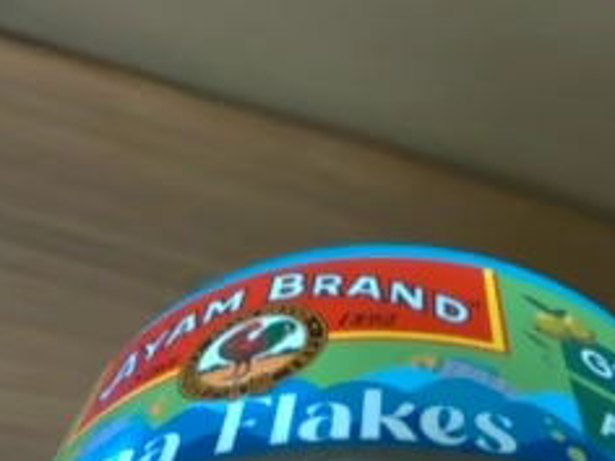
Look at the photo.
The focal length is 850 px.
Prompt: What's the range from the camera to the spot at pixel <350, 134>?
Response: 48.6 cm

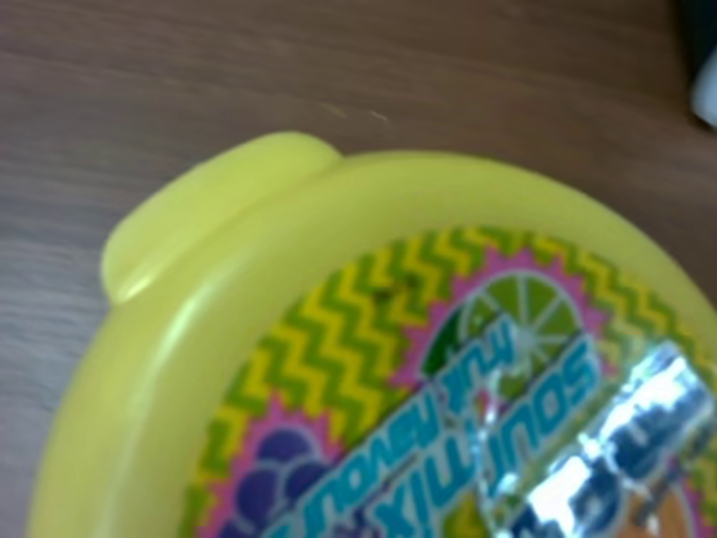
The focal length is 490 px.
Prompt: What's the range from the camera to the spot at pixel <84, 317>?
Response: 13.5 cm

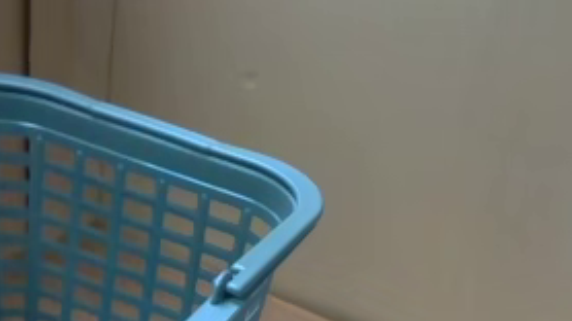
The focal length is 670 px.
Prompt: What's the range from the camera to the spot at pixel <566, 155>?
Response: 63.6 cm

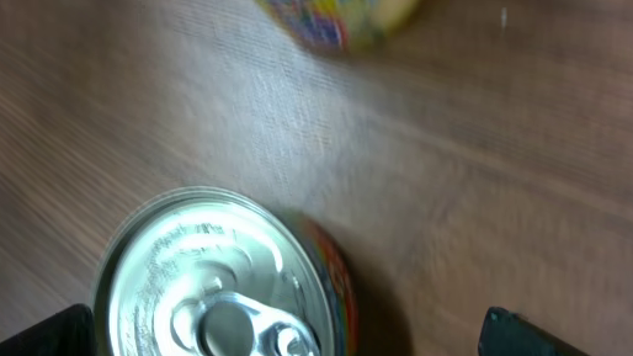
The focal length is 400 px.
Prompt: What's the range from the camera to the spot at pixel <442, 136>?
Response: 12.1 cm

